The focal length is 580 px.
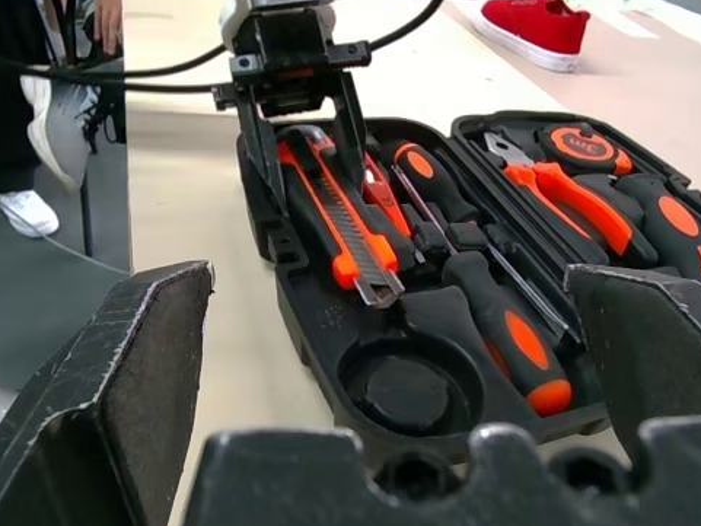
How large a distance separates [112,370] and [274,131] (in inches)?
11.27

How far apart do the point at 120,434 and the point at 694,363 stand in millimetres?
65

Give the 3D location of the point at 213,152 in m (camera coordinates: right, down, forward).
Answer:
(-0.094, -0.076, 0.394)

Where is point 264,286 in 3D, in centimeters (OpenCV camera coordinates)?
(-4.3, 1.1, 28.9)

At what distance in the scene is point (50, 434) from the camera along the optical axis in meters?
0.06

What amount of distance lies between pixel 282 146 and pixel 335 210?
61mm

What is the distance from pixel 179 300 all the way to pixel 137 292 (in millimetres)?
10

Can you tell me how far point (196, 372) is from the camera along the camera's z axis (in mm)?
91

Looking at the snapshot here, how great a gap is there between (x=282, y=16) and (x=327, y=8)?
2.5cm

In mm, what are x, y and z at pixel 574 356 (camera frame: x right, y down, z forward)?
(101, 42, 259)

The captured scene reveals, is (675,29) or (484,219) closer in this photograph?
(484,219)

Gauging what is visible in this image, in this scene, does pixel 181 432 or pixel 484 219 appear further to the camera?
pixel 484 219

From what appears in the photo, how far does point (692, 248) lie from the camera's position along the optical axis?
1.029 ft

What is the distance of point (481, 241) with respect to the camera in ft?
0.99

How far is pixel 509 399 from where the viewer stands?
0.22m

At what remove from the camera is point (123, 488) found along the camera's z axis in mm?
62

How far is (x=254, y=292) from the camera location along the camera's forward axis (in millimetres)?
286

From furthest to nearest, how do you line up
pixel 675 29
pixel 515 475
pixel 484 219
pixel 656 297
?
pixel 675 29
pixel 484 219
pixel 656 297
pixel 515 475

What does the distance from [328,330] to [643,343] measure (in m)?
0.18

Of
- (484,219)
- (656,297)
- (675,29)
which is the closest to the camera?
(656,297)

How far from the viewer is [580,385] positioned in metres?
0.24

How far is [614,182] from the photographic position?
14.91 inches

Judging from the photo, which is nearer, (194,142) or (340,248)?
(340,248)
